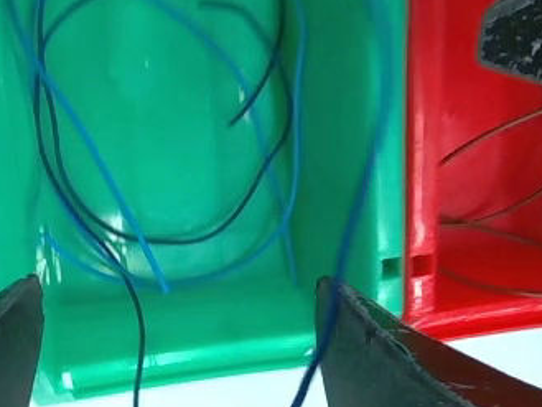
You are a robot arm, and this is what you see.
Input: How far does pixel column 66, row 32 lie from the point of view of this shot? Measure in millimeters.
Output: Approx. 227 millimeters
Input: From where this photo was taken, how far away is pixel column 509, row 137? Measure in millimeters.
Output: Approx. 292 millimeters
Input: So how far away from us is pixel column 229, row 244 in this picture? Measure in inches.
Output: Approx. 10.4 inches
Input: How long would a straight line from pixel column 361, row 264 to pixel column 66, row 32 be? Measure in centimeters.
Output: Approx. 13.3 centimeters
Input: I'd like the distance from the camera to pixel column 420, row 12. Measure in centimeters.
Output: Approx. 18.7 centimeters
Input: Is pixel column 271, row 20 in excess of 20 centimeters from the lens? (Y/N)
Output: Y
